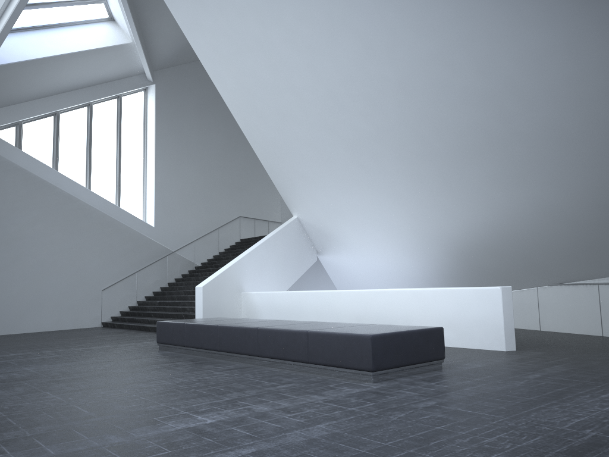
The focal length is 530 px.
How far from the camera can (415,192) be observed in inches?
510

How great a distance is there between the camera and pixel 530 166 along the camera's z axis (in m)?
9.91

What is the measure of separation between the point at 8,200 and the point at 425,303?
13037 mm

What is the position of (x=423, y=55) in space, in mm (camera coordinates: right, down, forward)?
(2115, -3080, 9402)

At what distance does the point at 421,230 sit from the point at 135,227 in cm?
1122

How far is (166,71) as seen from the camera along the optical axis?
2206cm

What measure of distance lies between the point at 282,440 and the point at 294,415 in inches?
30.4

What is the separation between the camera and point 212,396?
5706 mm

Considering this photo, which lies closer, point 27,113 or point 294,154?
point 294,154

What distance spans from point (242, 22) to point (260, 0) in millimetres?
1085

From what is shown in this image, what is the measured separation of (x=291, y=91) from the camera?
12.9 meters

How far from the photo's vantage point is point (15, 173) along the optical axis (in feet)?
53.7

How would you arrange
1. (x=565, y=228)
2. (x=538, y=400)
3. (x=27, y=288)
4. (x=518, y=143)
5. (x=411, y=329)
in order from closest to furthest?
(x=538, y=400), (x=411, y=329), (x=518, y=143), (x=565, y=228), (x=27, y=288)

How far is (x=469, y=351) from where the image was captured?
9.04 metres

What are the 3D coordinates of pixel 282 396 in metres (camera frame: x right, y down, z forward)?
(-0.23, 1.79, 5.64)

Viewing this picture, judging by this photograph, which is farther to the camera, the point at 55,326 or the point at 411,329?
the point at 55,326

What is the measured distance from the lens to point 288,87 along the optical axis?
12794mm

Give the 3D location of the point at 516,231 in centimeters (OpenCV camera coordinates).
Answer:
(470, 7, 1169)

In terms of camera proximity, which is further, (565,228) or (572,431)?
(565,228)

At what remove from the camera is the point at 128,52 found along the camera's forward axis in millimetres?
18722

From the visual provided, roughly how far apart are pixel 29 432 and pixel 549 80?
8.24 metres

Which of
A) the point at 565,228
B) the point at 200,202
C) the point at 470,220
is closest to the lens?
the point at 565,228

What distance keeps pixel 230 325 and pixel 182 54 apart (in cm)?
1649
